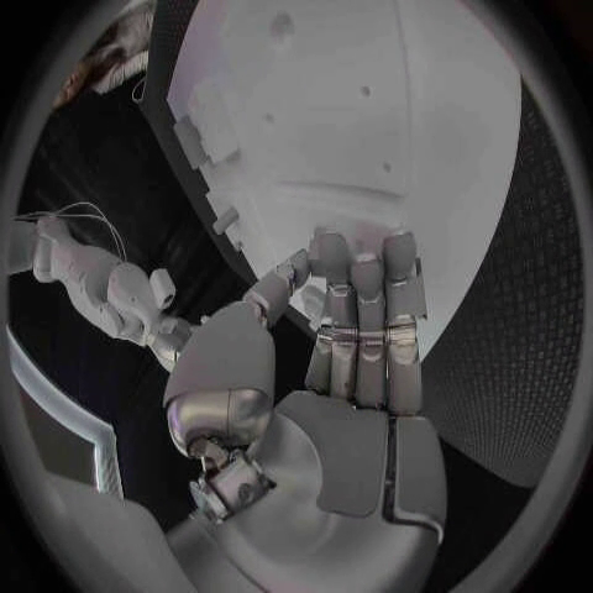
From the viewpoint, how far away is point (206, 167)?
21.7 centimetres

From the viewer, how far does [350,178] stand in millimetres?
86

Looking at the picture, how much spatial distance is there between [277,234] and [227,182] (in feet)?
0.325

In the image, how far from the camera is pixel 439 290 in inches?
3.64

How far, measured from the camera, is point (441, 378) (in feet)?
0.474

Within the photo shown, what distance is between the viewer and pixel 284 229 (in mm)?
174

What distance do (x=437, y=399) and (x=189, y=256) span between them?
4.347ft

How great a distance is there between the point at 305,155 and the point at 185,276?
127.7cm

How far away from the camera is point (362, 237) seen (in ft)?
0.348

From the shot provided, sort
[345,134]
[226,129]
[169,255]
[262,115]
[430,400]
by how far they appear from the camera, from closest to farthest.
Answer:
[345,134] < [262,115] < [226,129] < [430,400] < [169,255]

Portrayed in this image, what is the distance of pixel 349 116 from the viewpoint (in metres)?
0.063

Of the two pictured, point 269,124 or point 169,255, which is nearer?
point 269,124

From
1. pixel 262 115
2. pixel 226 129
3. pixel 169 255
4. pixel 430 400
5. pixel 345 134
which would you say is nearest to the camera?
pixel 345 134

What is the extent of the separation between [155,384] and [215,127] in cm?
148.2

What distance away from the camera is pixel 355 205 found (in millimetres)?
103

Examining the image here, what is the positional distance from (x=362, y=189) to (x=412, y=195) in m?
0.030

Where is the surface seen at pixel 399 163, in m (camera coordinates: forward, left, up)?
(0.062, -0.047, 0.050)

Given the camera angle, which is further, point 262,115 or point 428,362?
point 428,362

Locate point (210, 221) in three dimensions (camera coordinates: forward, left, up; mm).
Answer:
(439, 263, 180)

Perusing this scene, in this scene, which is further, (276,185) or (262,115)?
(276,185)

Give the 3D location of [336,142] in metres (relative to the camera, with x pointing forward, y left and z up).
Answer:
(0.076, -0.020, 0.068)

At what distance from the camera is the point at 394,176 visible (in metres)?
0.068

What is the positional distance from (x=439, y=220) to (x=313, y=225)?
92 mm
